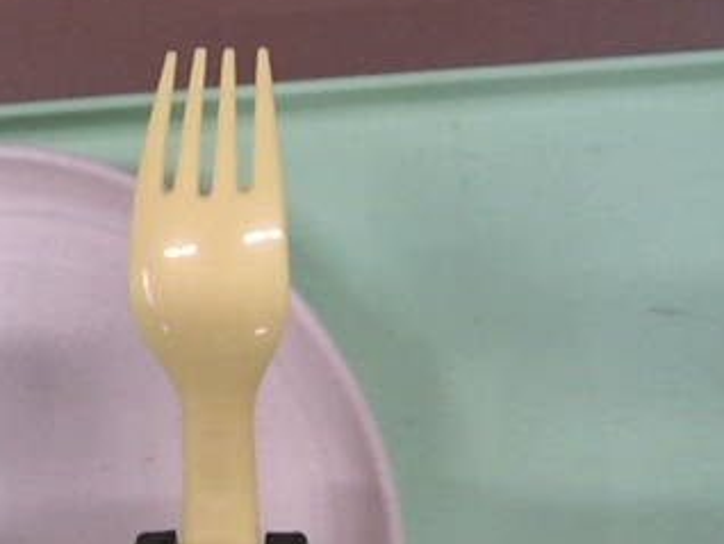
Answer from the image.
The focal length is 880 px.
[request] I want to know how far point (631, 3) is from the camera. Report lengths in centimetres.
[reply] Depth: 22.6 centimetres.
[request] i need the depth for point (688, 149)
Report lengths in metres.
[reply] Point (688, 149) sits about 0.224 metres away.
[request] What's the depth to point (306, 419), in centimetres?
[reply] About 21.2 centimetres from the camera.
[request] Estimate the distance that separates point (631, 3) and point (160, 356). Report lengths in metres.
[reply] Just about 0.151 metres.
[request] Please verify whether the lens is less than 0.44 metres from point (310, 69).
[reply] yep
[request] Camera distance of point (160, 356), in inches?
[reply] It's roughly 6.0 inches from the lens.
